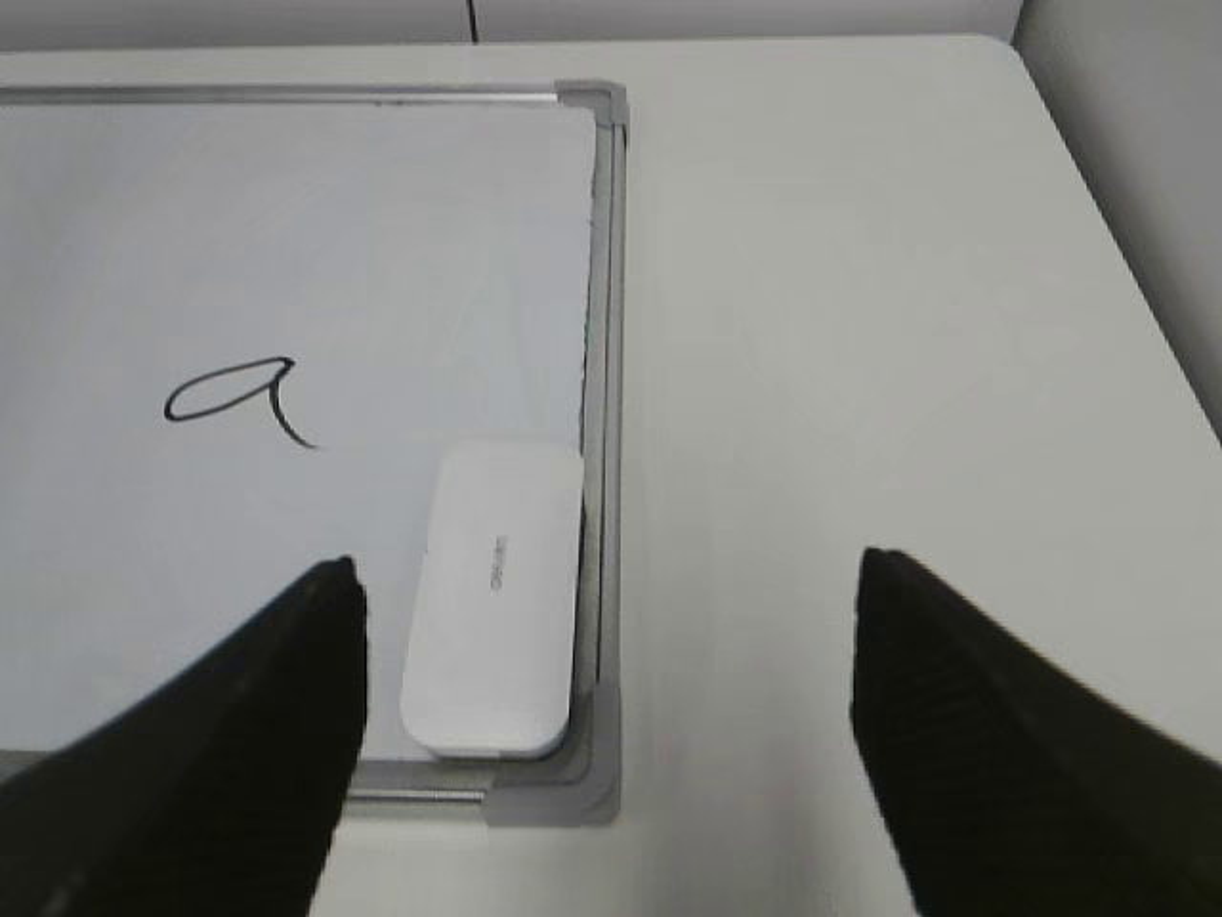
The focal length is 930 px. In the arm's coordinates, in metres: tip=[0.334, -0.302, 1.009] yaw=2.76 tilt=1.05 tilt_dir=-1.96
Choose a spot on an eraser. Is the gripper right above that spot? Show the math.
Eraser: at (497, 598)
Going straight down, the gripper lands at: (590, 913)
Offset right in the picture: about -0.035 m
Offset up in the picture: about 0.102 m
Picture right, in the arm's axes = (cos(yaw), sin(yaw)) = (cos(2.76), sin(2.76)) = (-0.928, 0.372)
Picture up, in the arm's axes = (-sin(yaw), cos(yaw)) = (-0.372, -0.928)
Move = offset right * picture right + offset up * picture up = -0.035 * (-0.928, 0.372) + 0.102 * (-0.372, -0.928) = (-0.005, -0.108) m
Goal = tip + move = (0.334, -0.302) + (-0.005, -0.108) = (0.329, -0.410) m
Length of the move = sqrt((-0.005)^2 + (-0.108)^2) = 0.108 m
Lined up (within 0.02 m)? 0.108 >= 0.02, so no
